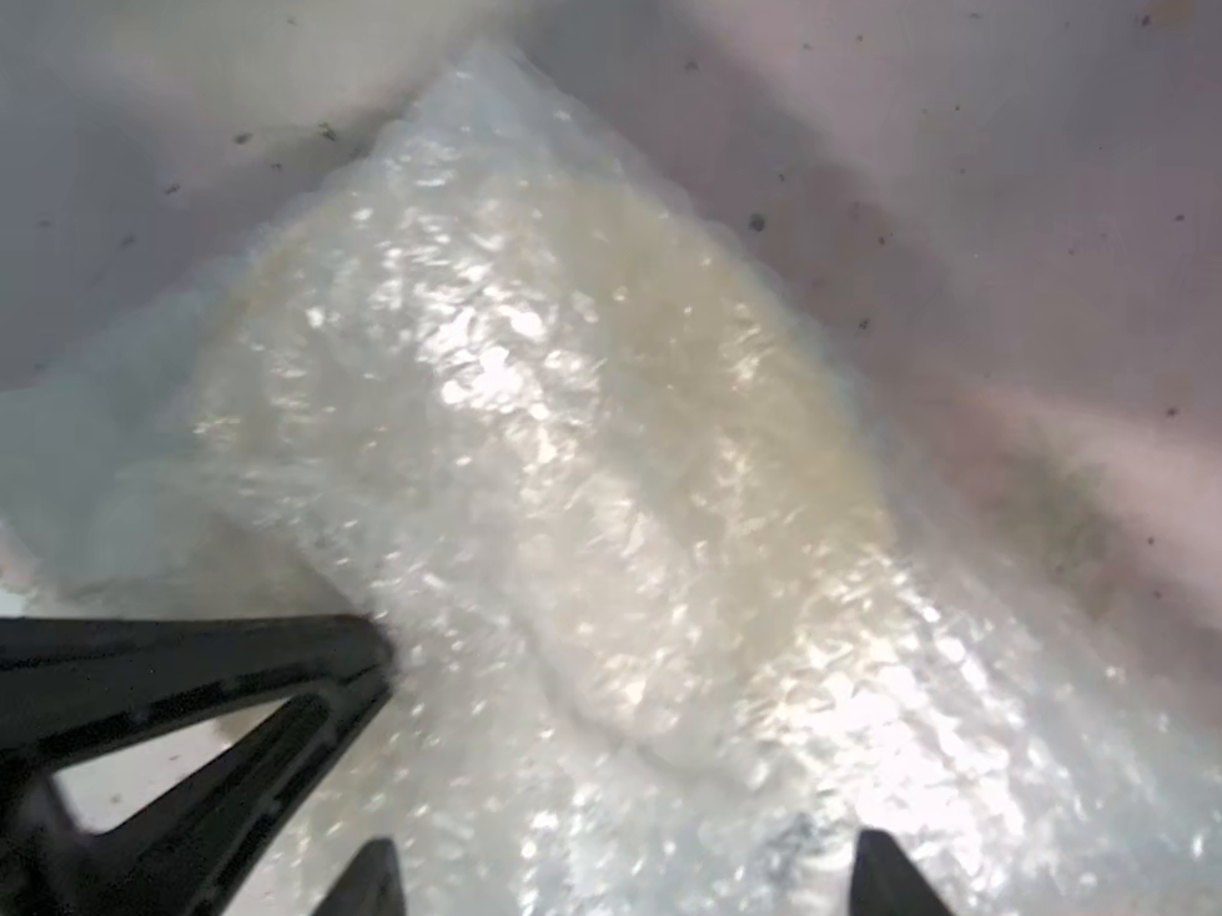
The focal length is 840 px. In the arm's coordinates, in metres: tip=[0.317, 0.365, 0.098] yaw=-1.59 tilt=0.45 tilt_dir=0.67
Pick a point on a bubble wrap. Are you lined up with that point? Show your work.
Bubble wrap: at (489, 391)
Going straight down, the gripper lands at: (698, 626)
Offset right in the image ≈ -0.038 m
Offset up in the image ≈ 0.040 m
Image right, in the arm's axes = (cos(yaw), sin(yaw)) = (cos(-1.59), sin(-1.59)) = (-0.019, -1.000)
Image up, in the arm's axes = (-sin(yaw), cos(yaw)) = (1.000, -0.019)
Move = offset right × image right + offset up × image up = -0.038 × (-0.019, -1.000) + 0.040 × (1.000, -0.019) = (0.041, 0.037) m
New position = tip + move = (0.317, 0.365) + (0.041, 0.037) = (0.358, 0.402) m
Distance to move = √(0.041² + 0.037²) = 0.055 m
Lined up (within 0.02 m)? 0.055 ≥ 0.02, so no
